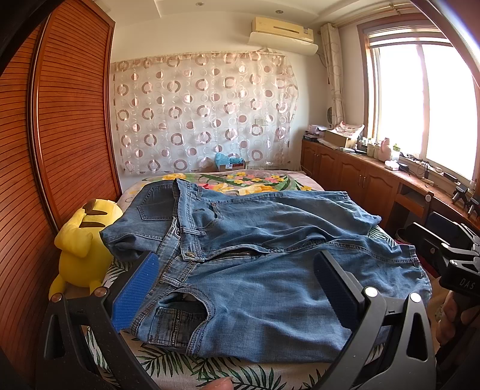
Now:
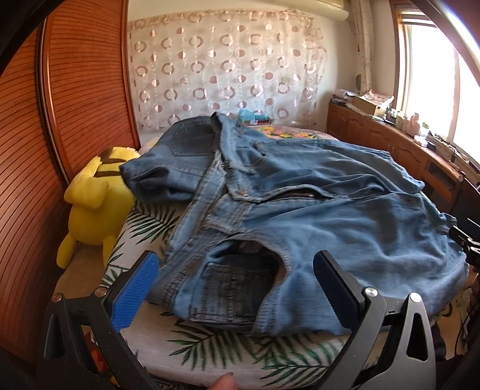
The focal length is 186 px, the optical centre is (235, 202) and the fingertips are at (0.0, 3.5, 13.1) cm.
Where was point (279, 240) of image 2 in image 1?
[206, 293]
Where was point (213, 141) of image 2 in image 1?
[173, 206]
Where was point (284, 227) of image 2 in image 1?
[214, 283]
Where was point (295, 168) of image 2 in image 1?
[241, 227]
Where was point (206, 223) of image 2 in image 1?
[162, 278]
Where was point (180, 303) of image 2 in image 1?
[142, 331]
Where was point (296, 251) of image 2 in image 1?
[221, 301]
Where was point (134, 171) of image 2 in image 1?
[110, 237]
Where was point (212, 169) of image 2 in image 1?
[169, 235]
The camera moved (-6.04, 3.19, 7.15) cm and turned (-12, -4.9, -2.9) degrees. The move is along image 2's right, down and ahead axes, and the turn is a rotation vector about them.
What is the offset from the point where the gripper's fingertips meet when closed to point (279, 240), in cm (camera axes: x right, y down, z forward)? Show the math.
Match in image 1: (206, 293)
Lens distortion: small
Without the rotation = (206, 293) rotated by (12, 4.9, 2.9) degrees = (220, 247)
Parallax in x = 220 − 279 = -59 px
Pixels from centre = 220 − 235 = -15 px
Depth = (focal length × move right − pixels from centre × move ahead) ÷ parallax = (186 × (-6.04) − (-15) × 7.15) ÷ (-59) = (-1123.44 − (-107.25)) ÷ (-59) = -1016.19 ÷ (-59) = 17.2 cm
Right of the camera ≈ 4.2 cm
Down from the camera ≈ 3.6 cm
From the fingertips = (right, down, depth) − fingertips = (4.2, 3.6, 17.2) − (0.0, 3.5, 13.1) = (4.2, 0.1, 4.1) cm
Between the fingers? no
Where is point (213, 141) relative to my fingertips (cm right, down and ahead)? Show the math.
Match in image 1: (173, 206)
Lens distortion: small
Without the rotation = (173, 206) rotated by (12, 4.9, 2.9) degrees = (190, 164)
Parallax in x = 190 − 213 = -23 px
Pixels from centre = 190 − 235 = -45 px
Depth = (focal length × move right − pixels from centre × move ahead) ÷ parallax = (186 × (-6.04) − (-45) × 7.15) ÷ (-23) = (-1123.44 − (-321.75)) ÷ (-23) = -801.69 ÷ (-23) = 34.9 cm
Right of the camera ≈ -4.3 cm
Down from the camera ≈ -12.0 cm
From the fingertips = (right, down, depth) − fingertips = (-4.3, -12.0, 34.9) − (0.0, 3.5, 13.1) = (-4.3, -15.5, 21.8) cm
Between the fingers? no
